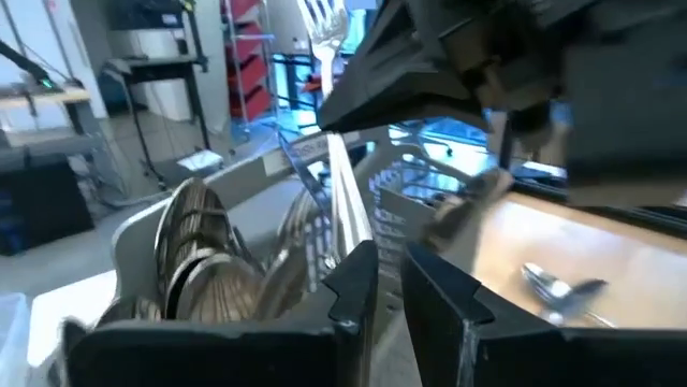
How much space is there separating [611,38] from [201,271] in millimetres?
164

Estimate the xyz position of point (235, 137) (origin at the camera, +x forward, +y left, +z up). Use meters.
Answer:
(3.861, 1.236, 0.667)

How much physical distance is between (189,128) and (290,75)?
4.210 feet

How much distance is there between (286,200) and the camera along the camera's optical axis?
212 millimetres

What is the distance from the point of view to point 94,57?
11.729ft

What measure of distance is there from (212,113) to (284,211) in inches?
150.53

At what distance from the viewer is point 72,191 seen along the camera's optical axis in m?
2.089

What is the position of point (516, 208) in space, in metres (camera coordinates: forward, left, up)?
(0.566, -0.278, -0.018)

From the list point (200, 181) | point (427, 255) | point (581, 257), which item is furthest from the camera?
point (581, 257)

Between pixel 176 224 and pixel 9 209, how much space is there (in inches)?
97.74

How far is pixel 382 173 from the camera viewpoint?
31.8 cm

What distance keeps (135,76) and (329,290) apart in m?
2.964

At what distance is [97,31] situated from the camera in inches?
137.60

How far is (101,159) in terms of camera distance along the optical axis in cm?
246.3

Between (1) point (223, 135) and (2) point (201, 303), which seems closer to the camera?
(2) point (201, 303)

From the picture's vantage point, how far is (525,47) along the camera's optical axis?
13.0 centimetres

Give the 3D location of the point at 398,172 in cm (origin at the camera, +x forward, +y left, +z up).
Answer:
(34.3, -5.1, 2.4)

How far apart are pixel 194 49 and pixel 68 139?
3.549 feet

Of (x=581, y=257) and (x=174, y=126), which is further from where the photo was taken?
(x=174, y=126)

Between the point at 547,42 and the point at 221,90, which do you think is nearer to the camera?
the point at 547,42

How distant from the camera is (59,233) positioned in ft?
6.819

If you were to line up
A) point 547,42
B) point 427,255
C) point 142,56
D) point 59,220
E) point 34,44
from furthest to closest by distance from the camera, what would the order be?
point 34,44 > point 142,56 > point 59,220 > point 547,42 > point 427,255

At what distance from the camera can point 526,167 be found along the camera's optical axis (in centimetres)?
67.3
